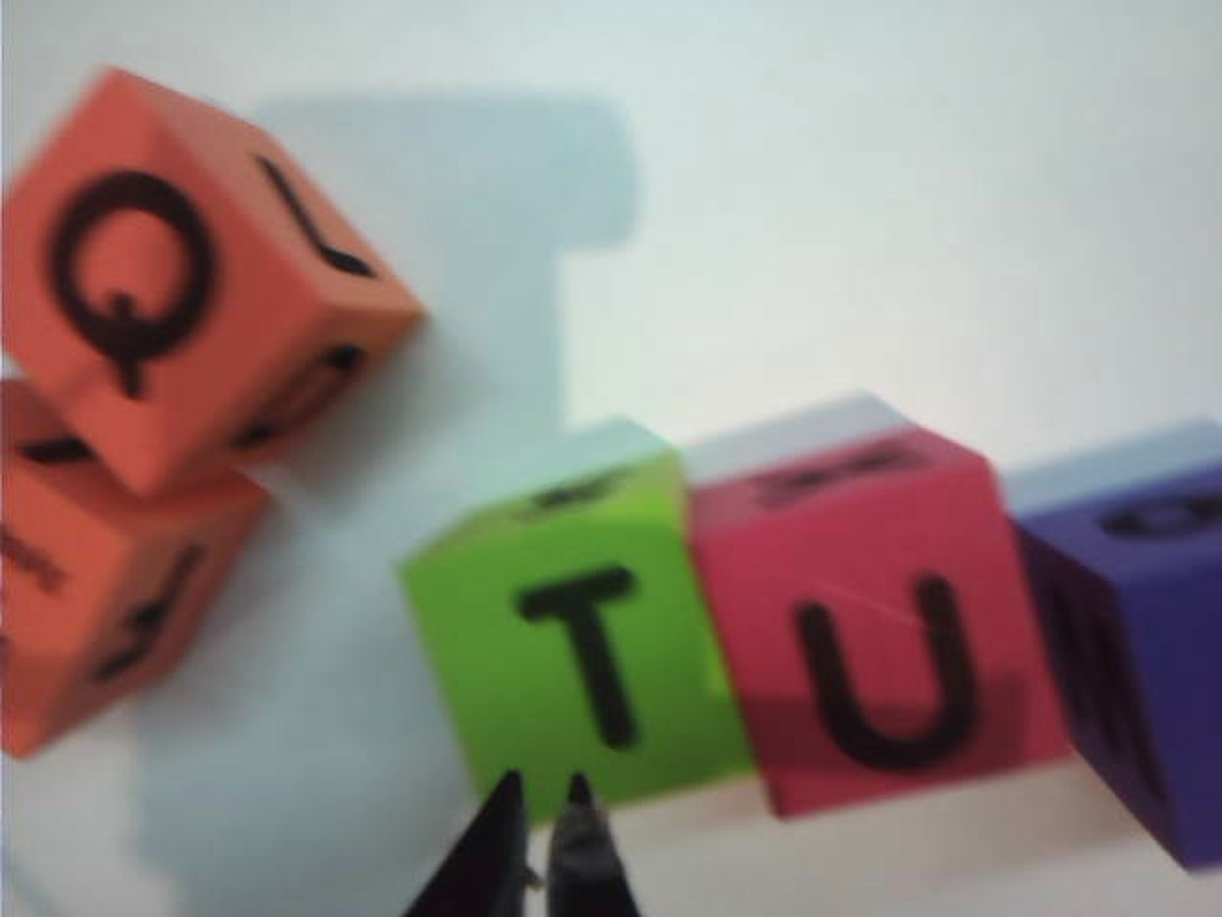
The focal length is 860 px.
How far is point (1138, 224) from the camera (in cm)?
17.4
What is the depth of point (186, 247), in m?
0.14
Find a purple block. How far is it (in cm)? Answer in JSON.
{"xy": [1127, 562], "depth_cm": 14.1}
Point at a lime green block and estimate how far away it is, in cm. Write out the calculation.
Location: (562, 616)
Edges: (440, 677), (705, 611)
Size in pixels = √((705 - 440)² + (677 - 611)²) = 273 px
Physical size ≈ 4.7 cm
Distance = focal length × physical size / size in pixels = 860 × 4.7 / 273 = 14.8 cm
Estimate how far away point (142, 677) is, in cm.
19.3
